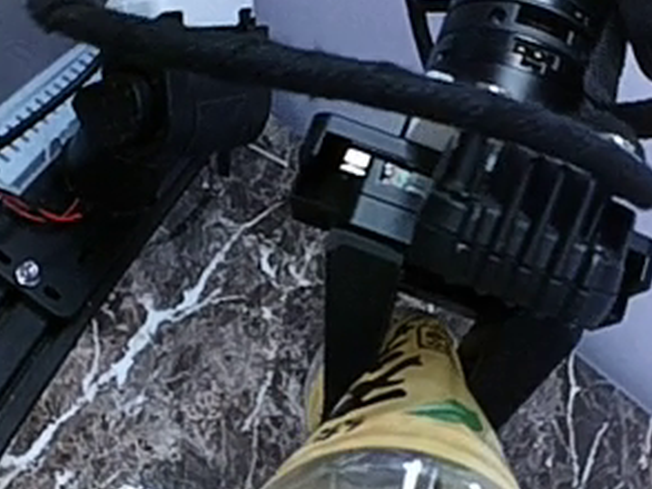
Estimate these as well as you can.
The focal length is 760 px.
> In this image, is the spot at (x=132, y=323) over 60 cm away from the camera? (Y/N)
N.
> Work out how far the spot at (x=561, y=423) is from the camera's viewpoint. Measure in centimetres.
59.5 cm.
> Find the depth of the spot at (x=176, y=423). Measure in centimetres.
41.5 cm.
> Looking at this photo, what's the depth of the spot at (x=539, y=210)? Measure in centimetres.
11.3 cm.
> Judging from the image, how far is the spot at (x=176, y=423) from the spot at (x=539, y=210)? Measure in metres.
0.340 m.
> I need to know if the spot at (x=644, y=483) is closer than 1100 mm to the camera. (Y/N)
Y.
